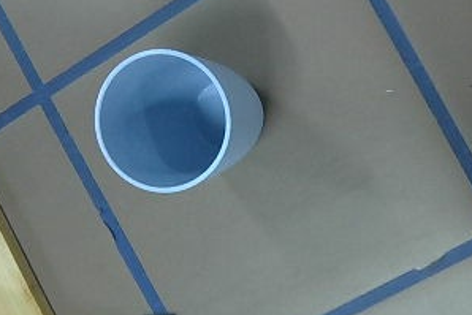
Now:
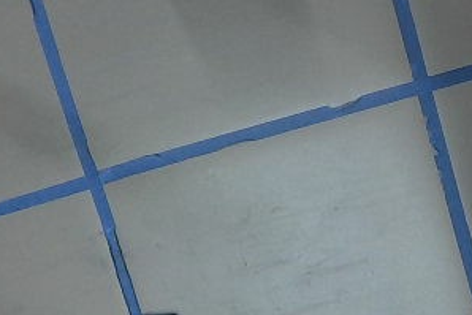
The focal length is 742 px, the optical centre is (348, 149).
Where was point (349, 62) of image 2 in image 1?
[425, 222]
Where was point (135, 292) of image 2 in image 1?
out of view
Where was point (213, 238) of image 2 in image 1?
out of view
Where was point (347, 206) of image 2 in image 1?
out of view
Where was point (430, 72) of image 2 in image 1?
out of view
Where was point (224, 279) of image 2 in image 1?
out of view
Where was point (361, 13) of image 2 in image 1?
[427, 172]
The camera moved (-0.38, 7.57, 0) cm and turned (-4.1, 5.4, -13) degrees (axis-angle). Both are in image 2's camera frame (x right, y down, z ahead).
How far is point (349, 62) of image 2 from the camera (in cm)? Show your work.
Same point in image 1: (425, 222)
Lens distortion: small
With the camera's turn undone = (425, 222) rotated by (4.1, -5.4, 13) degrees = (343, 176)
Disparity in y = 176 - 62 = 114 px
Pixels from centre = 176 - 149 = 27 px
Depth = (focal length * move down - pixels from centre * move ahead) / disparity = (742 * 7.57 - 27 * 0) / 114 = (5616.94 - 0) / 114 = 5616.94 / 114 = 49.3 cm
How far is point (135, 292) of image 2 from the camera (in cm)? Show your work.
Same point in image 1: out of view, so can't triangulate
Estimated depth ≈ 52.8 cm
